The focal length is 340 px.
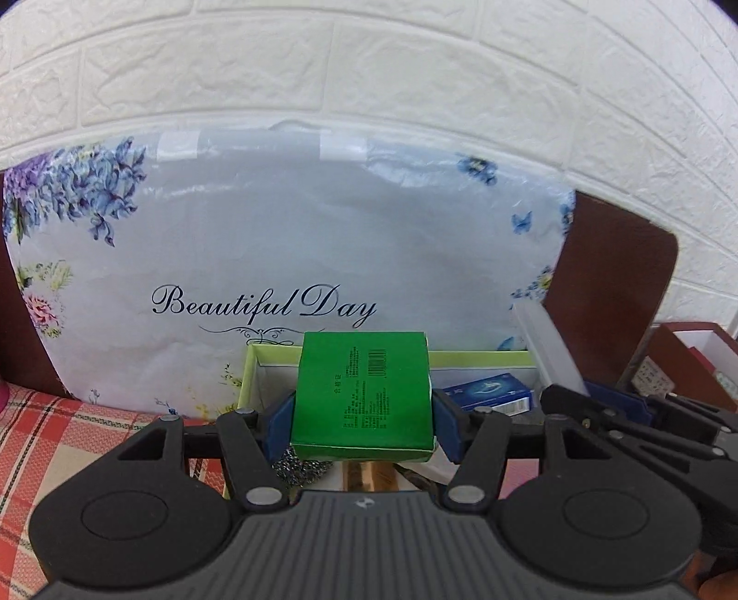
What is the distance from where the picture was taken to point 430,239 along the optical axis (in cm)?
23.1

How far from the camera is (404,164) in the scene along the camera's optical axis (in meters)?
0.202

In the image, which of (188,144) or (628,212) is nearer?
(188,144)

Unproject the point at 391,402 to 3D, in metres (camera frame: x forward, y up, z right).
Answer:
(0.137, -0.037, 0.011)

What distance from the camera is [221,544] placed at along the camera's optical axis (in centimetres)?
4.5

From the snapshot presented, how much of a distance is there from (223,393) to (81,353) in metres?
0.150

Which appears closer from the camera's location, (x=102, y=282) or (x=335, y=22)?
(x=335, y=22)

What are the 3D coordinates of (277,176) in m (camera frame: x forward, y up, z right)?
(0.195, 0.084, -0.053)

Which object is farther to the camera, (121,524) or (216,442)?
(216,442)

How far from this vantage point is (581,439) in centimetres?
7.7

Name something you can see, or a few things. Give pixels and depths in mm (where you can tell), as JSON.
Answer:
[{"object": "steel scourer", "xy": [300, 468]}, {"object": "blue packet", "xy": [491, 391], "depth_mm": 278}, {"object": "open lime-green box", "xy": [479, 357], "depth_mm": 284}, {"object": "green carton", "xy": [363, 397], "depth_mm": 138}]

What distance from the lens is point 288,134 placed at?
0.619ft

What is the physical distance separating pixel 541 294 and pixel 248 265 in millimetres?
239

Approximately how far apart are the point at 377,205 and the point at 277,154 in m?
0.072

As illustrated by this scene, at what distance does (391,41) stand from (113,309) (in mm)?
285

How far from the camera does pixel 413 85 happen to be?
192 millimetres

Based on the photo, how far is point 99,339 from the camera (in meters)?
0.235

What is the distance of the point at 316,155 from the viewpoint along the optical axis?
0.192 m
